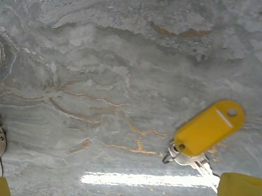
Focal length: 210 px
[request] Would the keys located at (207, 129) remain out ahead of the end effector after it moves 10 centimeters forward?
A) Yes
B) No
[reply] B
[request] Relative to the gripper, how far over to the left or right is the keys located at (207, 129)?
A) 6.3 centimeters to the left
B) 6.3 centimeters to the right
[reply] B
